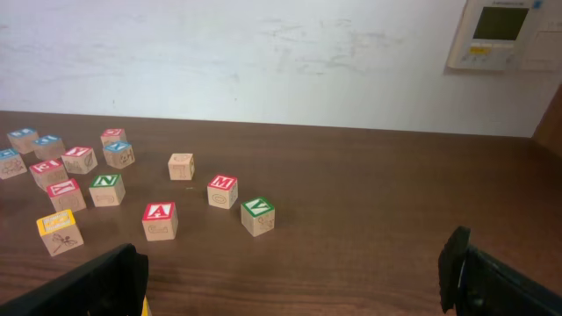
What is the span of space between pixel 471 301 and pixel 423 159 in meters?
0.490

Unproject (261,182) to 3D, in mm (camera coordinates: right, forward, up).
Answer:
(-26, 433, -37)

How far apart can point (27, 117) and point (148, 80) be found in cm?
27.5

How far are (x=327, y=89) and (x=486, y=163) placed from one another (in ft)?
1.067

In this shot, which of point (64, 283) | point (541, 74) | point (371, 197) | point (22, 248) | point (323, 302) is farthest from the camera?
point (541, 74)

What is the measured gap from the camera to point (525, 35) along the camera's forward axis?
52.0 cm

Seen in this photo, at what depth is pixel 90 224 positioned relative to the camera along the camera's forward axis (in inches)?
13.35

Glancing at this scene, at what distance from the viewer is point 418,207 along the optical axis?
396 millimetres

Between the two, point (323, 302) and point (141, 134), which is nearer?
point (323, 302)

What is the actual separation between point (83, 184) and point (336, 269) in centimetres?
36.5

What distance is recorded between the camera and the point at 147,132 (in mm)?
560

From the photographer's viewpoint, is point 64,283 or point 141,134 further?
point 141,134

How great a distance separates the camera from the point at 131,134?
54.9 cm

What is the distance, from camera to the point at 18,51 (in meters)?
0.555

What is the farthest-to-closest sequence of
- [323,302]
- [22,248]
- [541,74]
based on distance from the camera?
[541,74] → [22,248] → [323,302]

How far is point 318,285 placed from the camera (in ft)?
0.920

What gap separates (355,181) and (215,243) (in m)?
0.235

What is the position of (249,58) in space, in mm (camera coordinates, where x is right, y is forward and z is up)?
(-56, 559, 195)

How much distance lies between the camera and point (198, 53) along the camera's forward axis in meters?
0.555

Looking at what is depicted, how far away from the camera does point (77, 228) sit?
11.89 inches

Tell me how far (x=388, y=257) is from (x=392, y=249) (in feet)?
0.047

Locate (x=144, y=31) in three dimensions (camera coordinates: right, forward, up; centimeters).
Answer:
(-25.4, 53.5, 23.9)

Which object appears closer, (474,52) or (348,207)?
(348,207)
